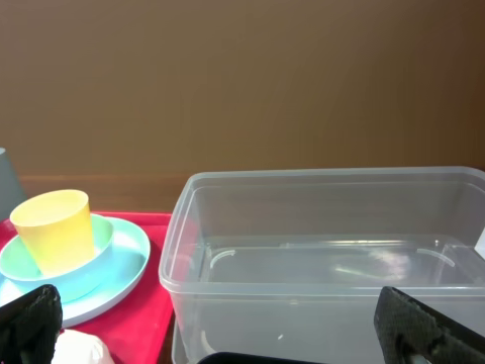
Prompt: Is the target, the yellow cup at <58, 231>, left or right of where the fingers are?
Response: Left.

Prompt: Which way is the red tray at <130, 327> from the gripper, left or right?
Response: Left.

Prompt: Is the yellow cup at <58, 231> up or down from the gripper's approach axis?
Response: Down.

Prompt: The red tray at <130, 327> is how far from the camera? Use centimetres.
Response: Approximately 31.3 cm.

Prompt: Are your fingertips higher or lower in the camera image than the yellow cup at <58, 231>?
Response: Lower.

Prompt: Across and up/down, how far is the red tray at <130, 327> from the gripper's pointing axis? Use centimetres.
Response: 8.5 cm left, 18.6 cm down.

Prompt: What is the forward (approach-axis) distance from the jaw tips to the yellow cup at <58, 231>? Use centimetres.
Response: Approximately 20.0 cm.

